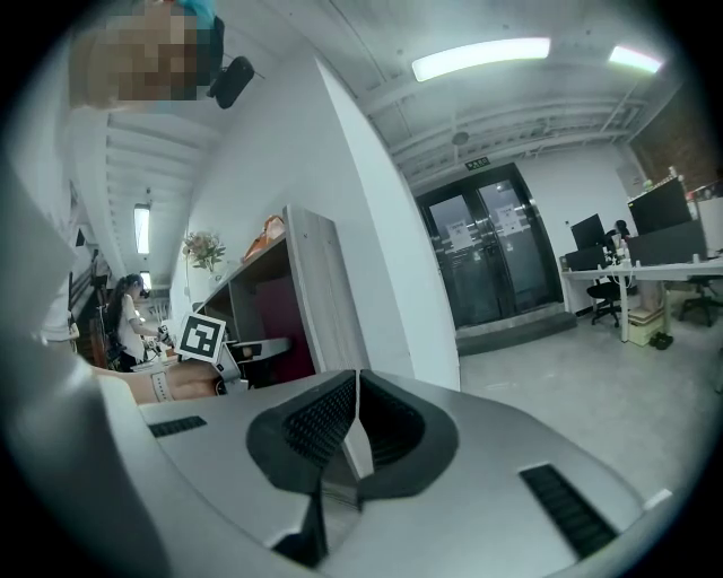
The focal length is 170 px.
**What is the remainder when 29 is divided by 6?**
The remainder when 29 is divided by 6 is 5.

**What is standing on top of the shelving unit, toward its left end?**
A bunch of flowers

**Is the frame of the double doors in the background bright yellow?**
No, the frame is black.

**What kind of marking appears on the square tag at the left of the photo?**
A black-and-white blocky pattern

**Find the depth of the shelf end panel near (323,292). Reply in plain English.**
It's roughly 26.7cm from the lens.

